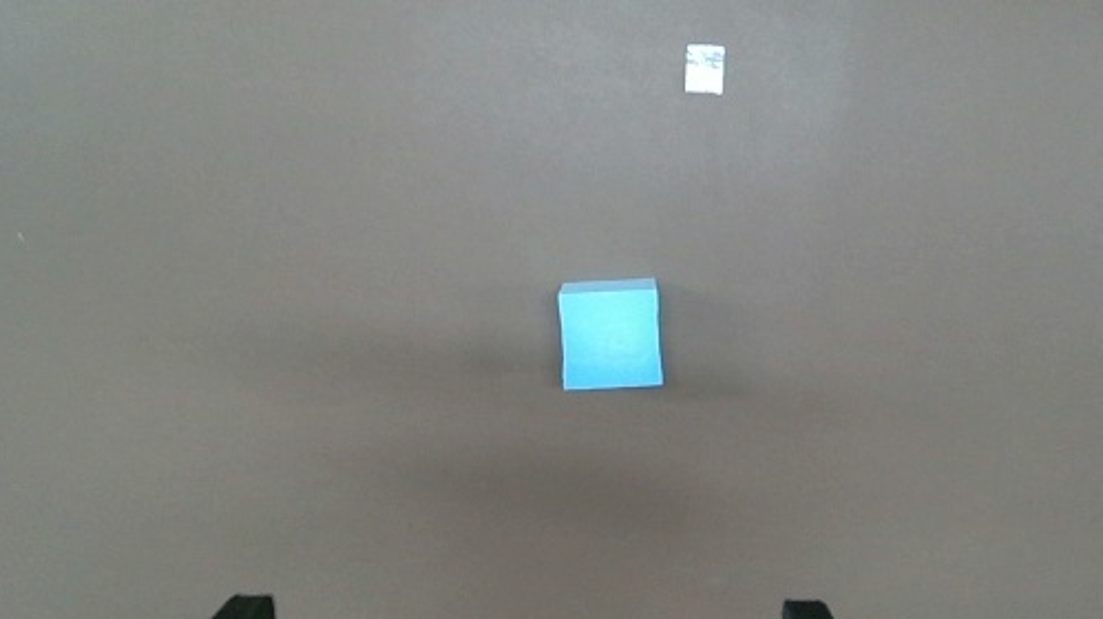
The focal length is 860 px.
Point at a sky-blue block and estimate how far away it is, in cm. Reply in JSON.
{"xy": [611, 343], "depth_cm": 52.7}
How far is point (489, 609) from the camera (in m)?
0.611
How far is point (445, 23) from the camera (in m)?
0.554
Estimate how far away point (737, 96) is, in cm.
55.5
